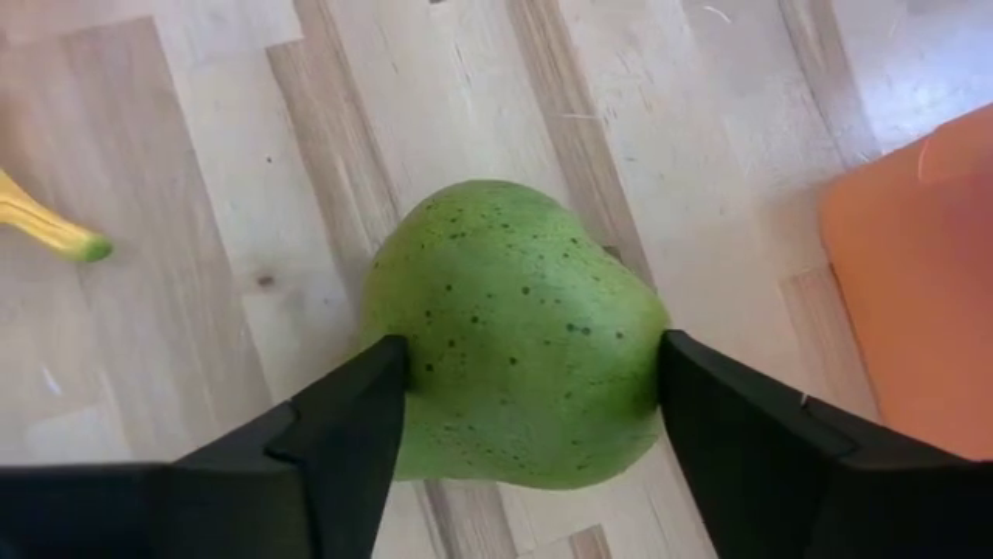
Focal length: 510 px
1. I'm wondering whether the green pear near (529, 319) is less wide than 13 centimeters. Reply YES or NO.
YES
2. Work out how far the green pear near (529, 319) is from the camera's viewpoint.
It's about 96 millimeters away.
